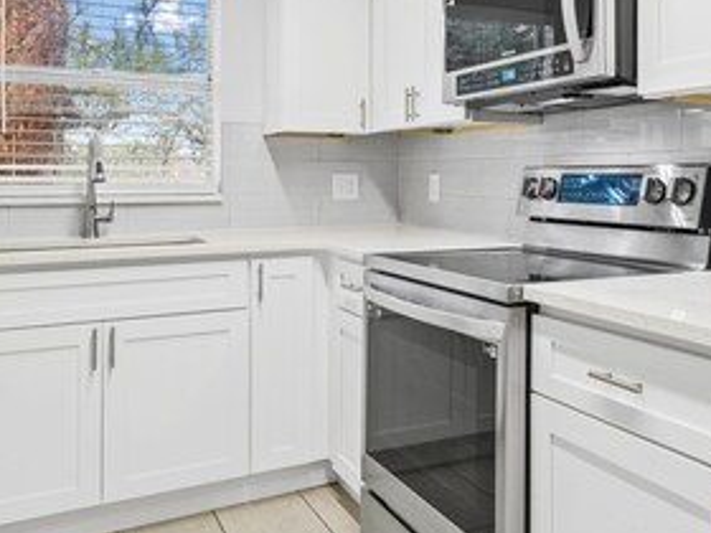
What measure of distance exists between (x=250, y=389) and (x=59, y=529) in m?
0.70

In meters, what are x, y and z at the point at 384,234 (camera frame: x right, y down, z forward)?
(0.13, -0.13, 3.07)

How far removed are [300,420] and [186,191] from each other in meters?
1.07

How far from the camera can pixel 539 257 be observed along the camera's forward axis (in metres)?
2.24

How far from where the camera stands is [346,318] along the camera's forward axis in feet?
8.67

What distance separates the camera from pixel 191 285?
8.72ft

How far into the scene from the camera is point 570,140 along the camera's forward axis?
7.88ft

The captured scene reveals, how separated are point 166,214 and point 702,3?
227 cm

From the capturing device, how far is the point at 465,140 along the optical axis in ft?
9.88

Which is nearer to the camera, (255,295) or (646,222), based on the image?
(646,222)

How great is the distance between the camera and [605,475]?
1.45 m

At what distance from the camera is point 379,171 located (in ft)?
11.7

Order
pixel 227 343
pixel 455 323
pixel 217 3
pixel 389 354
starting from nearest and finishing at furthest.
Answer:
pixel 455 323, pixel 389 354, pixel 227 343, pixel 217 3

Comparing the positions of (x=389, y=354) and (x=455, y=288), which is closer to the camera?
(x=455, y=288)

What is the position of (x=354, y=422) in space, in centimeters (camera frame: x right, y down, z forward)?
(1, 50, 261)

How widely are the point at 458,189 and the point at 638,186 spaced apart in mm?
1123

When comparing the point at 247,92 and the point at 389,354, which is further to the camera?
the point at 247,92

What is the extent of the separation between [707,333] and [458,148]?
198 centimetres

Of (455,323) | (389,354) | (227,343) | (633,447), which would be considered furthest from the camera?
(227,343)

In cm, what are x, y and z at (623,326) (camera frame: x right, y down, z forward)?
(49, 11, 138)

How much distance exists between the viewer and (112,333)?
101 inches

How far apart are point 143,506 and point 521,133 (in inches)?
70.1

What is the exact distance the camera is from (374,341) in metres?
2.27
